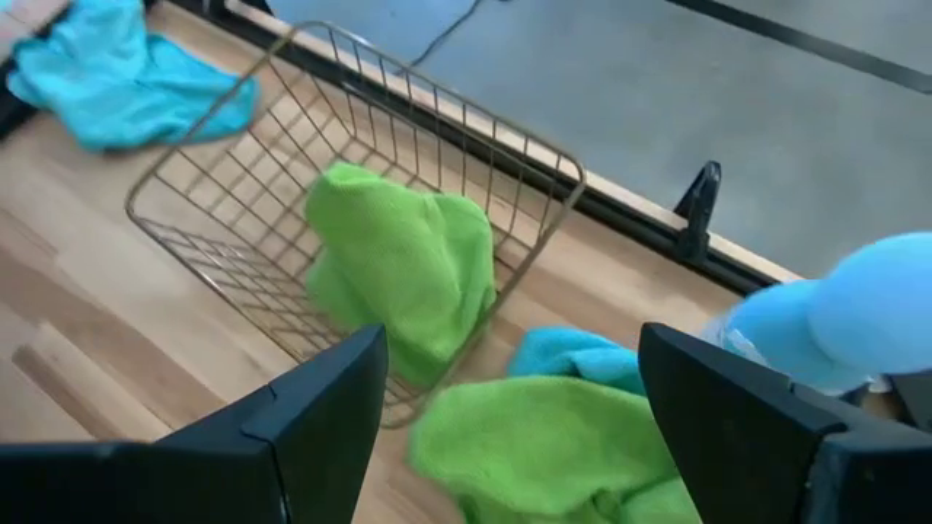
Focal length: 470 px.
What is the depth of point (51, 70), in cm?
53.9
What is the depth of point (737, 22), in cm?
159.8
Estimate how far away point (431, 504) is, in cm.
37.4
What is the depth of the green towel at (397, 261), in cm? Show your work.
True size: about 16.1 cm
Edges: (308, 198), (478, 318)
Apparent size = sqrt((478 - 308)^2 + (318 - 198)^2) = 208 px
Depth = focal length * true size / apparent size = 470 * 16.1 / 208 = 36.4 cm
